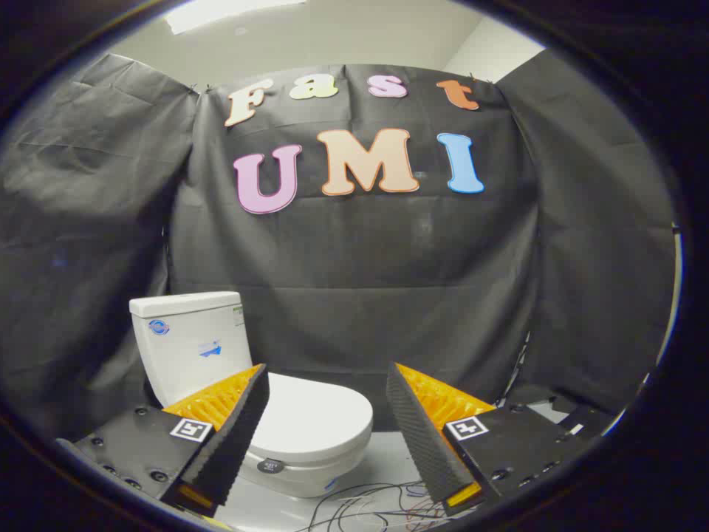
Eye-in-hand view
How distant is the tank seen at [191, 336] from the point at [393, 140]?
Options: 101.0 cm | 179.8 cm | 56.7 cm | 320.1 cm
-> 101.0 cm
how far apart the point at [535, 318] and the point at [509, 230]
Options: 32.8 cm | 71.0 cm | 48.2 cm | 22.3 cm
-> 48.2 cm
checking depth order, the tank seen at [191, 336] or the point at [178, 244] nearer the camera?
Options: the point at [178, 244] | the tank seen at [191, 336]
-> the tank seen at [191, 336]
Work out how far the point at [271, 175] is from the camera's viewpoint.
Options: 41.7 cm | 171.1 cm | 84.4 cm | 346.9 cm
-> 84.4 cm
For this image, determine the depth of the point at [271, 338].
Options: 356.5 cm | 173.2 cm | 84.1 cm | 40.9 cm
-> 84.1 cm
